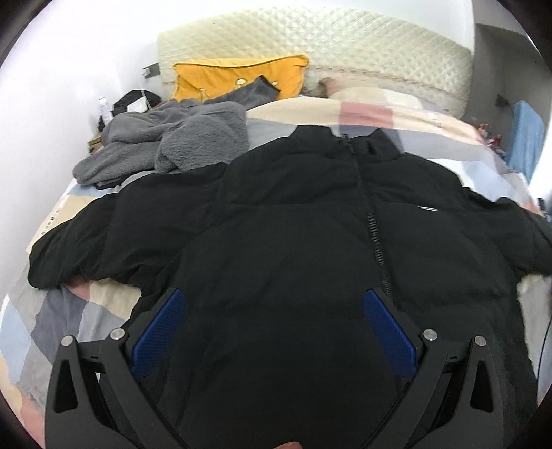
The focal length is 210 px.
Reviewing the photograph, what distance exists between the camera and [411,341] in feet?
0.20

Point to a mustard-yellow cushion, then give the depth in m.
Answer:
(221, 78), 0.755 m

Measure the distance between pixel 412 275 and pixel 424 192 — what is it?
0.17 meters

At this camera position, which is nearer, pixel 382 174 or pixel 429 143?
pixel 382 174

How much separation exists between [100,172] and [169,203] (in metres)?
0.39

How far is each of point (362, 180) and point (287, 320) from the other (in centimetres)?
23.2

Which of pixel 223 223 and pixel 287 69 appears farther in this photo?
pixel 287 69

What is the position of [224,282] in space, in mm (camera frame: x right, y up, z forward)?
(-50, -55, 206)

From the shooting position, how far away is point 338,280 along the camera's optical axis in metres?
0.19

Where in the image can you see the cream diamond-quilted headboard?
(345, 45)

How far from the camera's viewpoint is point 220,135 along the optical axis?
0.41 m

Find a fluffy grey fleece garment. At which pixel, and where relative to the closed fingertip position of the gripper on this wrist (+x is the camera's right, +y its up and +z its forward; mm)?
[173, 142], offset (-210, 213, 252)

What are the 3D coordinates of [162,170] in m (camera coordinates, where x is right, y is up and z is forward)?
(-0.237, 0.123, 0.398)

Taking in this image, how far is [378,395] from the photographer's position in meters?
0.10

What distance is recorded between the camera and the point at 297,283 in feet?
0.64

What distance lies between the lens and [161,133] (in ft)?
1.47

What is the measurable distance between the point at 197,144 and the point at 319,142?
0.24 m

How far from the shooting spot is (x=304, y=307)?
0.18 metres

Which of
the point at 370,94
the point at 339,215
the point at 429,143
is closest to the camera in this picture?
the point at 339,215

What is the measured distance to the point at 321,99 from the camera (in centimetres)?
56.1
